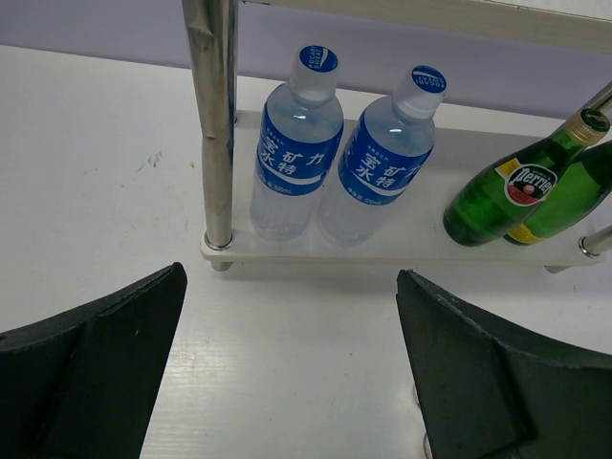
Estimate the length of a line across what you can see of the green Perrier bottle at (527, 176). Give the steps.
Physical span ≈ 5.0 cm
Opposite edges: (512, 154), (543, 199)
Span in the image = √((543 − 512)² + (199 − 154)²) = 55 px
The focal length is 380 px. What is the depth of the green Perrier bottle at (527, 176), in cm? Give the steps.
Distance from the camera = focal length × physical span / span in the image = 380 × 5.0 / 55 = 34.5 cm
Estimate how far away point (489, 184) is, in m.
0.368
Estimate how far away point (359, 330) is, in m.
0.439
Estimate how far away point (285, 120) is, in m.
0.257
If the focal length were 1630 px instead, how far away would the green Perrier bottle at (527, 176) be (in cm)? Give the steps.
Distance from the camera = focal length × physical span / span in the image = 1630 × 5.0 / 55 = 148.2 cm
